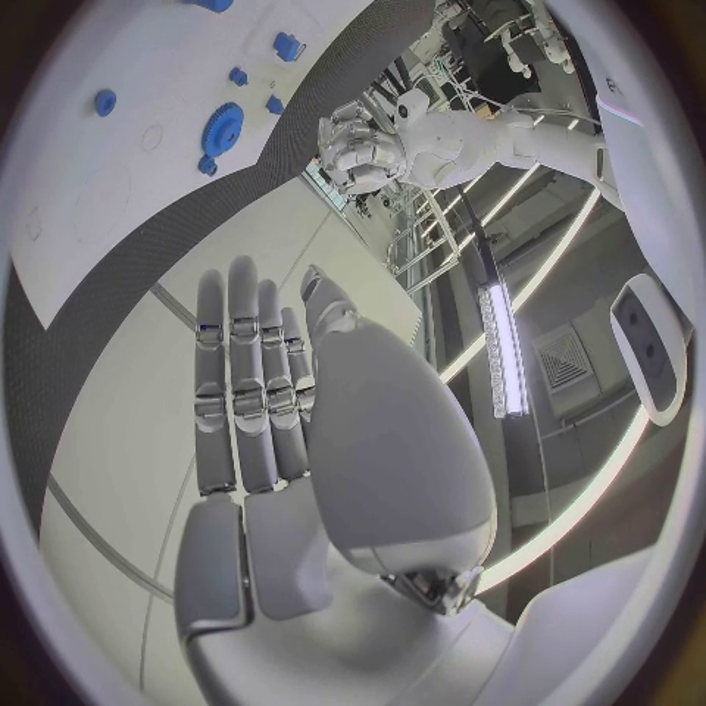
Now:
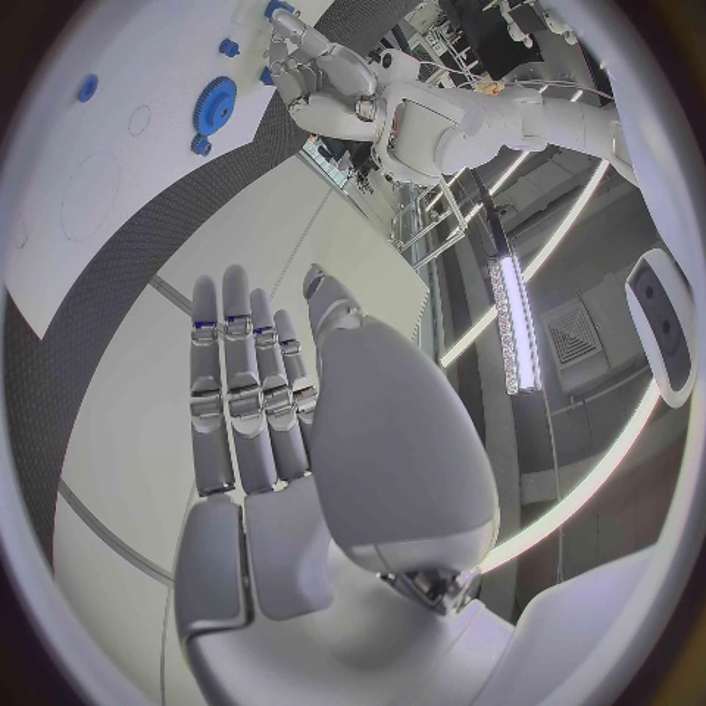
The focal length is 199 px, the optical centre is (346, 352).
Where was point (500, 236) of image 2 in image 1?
[491, 264]
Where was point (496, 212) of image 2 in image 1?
[487, 241]
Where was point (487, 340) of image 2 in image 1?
[478, 365]
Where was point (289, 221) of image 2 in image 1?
[287, 240]
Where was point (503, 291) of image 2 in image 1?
[492, 319]
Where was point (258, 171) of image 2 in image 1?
[260, 191]
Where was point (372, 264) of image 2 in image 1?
[367, 287]
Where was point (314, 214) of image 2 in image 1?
[312, 234]
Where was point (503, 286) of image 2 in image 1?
[492, 313]
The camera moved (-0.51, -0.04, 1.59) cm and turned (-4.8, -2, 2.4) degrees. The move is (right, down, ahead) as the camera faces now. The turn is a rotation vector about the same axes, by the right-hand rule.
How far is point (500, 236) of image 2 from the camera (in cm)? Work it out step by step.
In image 1: (491, 264)
Lens distortion: too large to triangulate
Depth by eye ~ 52.7 cm
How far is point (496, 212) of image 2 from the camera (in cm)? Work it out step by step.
In image 1: (487, 241)
Lens distortion: too large to triangulate
Depth by eye ~ 52.5 cm
